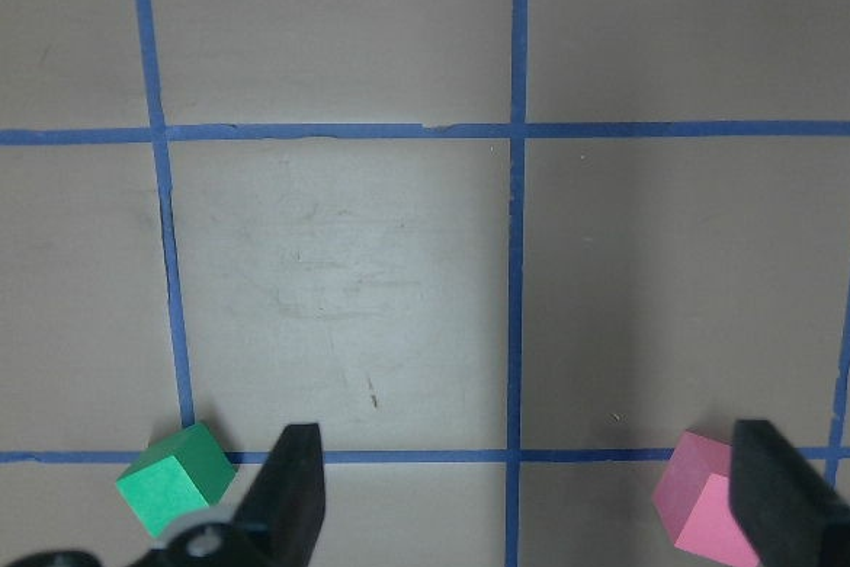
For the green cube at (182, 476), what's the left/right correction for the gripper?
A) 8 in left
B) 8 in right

A)

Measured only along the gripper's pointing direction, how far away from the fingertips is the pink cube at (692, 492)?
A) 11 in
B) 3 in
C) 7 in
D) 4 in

A)

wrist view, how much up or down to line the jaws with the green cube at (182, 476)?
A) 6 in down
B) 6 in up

A)

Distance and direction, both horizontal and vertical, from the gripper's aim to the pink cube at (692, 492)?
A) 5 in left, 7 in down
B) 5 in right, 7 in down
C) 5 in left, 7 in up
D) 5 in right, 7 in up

B)

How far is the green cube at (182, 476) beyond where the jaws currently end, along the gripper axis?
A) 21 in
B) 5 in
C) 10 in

C)

